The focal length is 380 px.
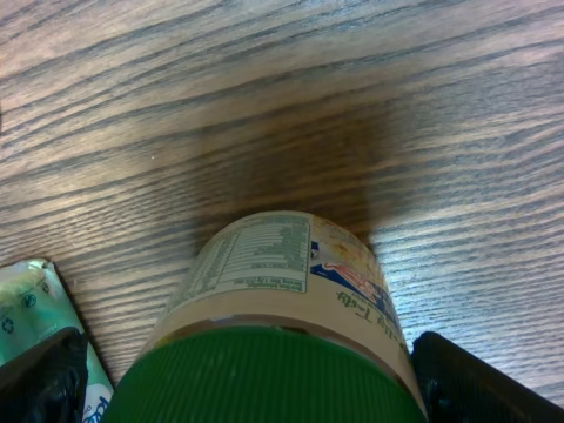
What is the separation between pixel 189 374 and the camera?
6.0cm

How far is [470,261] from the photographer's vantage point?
128 millimetres

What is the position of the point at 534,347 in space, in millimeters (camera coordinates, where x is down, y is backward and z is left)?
(47, -137, -87)

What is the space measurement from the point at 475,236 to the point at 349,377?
0.081 m

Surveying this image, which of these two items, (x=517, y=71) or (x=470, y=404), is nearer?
(x=470, y=404)

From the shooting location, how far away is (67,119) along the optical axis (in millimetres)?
120

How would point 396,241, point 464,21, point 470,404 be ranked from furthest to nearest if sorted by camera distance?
point 396,241 → point 464,21 → point 470,404

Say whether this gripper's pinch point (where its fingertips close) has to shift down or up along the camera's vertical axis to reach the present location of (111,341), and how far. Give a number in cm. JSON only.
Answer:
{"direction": "down", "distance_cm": 1.9}

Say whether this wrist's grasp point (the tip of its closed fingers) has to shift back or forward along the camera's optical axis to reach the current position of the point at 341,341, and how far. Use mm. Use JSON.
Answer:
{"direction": "back", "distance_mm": 25}

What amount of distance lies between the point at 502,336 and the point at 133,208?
0.136 meters

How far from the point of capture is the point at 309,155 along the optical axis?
11.9 cm

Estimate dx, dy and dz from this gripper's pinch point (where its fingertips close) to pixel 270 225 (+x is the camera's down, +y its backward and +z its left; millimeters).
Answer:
(-30, -17, -2)

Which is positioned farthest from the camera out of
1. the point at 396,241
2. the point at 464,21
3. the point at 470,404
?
the point at 396,241

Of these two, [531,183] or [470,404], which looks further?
[531,183]

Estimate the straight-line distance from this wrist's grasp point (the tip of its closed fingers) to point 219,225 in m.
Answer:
0.048

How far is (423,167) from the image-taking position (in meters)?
0.118

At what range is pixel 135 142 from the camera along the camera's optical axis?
121 millimetres

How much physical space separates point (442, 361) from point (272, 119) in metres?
0.078

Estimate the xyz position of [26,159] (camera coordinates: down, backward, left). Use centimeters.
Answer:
(-1.8, -12.6, 8.8)

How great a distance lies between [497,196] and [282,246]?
7.0cm

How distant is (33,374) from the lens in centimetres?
7.0

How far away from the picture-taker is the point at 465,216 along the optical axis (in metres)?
0.122

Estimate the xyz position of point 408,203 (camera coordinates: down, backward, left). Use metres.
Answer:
(-0.002, -0.122, -0.039)

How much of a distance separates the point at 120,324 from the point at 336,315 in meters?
0.107

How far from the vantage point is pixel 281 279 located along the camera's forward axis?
8.3 cm

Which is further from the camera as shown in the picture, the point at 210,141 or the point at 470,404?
the point at 210,141

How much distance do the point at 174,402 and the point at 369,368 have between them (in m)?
0.034
